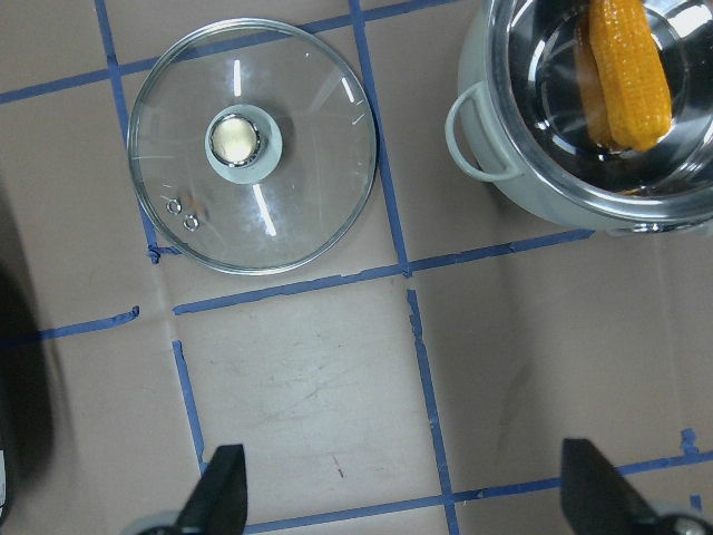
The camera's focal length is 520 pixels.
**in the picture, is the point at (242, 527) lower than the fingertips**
Yes.

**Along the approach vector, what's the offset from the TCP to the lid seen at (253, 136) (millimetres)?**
~292 millimetres.

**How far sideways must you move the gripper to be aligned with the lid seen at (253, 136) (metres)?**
0.103 metres left.

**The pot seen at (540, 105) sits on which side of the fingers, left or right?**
Right.

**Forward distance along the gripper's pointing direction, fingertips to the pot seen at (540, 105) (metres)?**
~0.294 metres.

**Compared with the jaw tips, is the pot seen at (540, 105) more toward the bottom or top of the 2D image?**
Top.

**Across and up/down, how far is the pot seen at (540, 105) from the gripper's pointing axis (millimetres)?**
141 millimetres right / 166 millimetres up.

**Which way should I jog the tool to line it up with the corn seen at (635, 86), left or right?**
Right.

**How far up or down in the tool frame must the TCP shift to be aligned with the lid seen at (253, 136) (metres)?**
0.140 metres up.

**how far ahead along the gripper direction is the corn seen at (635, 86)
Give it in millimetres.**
~247 millimetres.

